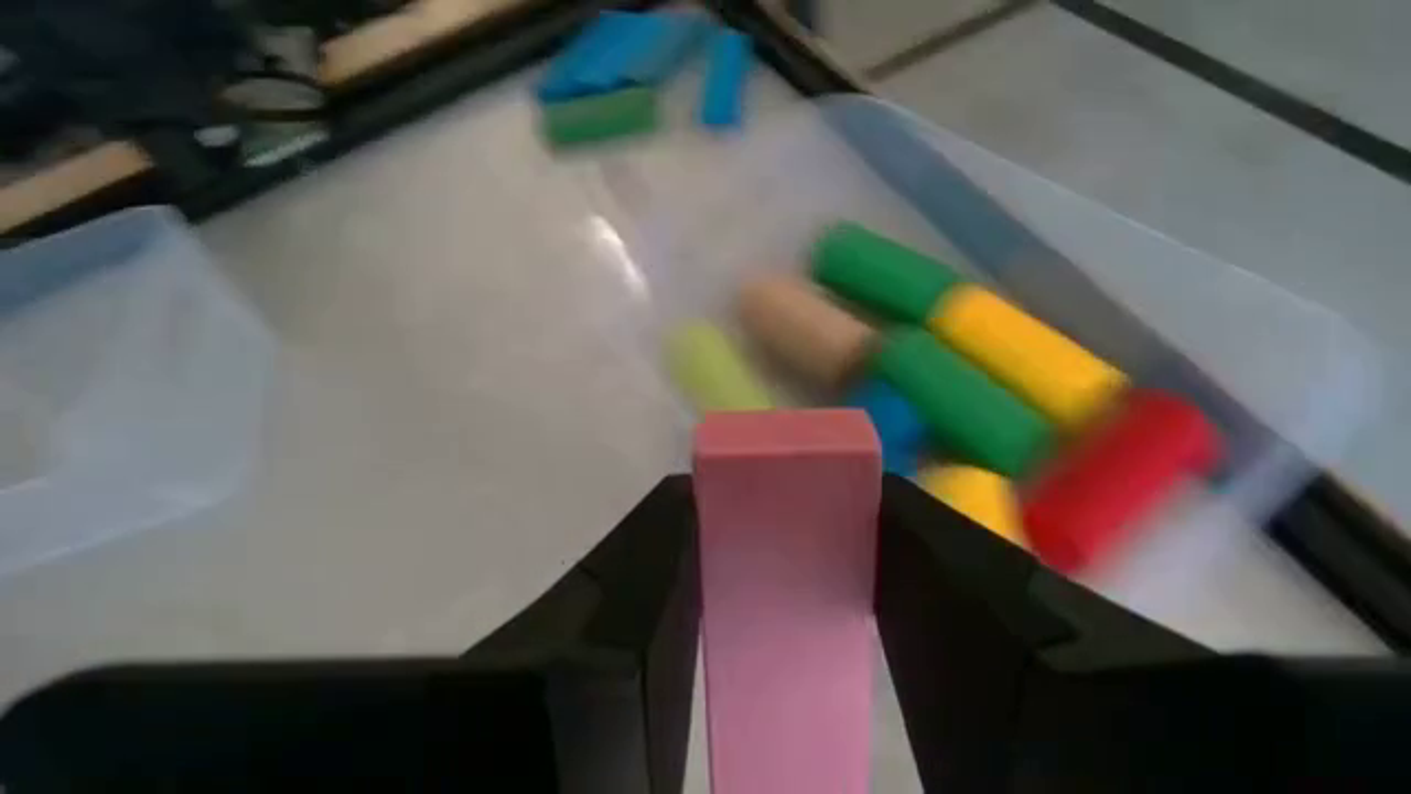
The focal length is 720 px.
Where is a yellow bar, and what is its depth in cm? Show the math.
Position in the image: (1065, 382)
Endpoints: (940, 304), (1104, 408)
Size in the image = √((1104 − 940)² + (408 − 304)²) = 194 px
Real size ≈ 6.8 cm
Depth = focal length × real size ÷ size in the image = 720 × 6.8 ÷ 194 = 25.2 cm
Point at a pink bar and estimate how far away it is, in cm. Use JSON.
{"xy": [785, 462], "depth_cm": 9.3}
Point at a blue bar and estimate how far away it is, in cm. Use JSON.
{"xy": [722, 100], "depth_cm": 41.4}
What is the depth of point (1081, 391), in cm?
24.4
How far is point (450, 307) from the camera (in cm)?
39.0
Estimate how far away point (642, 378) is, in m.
0.331
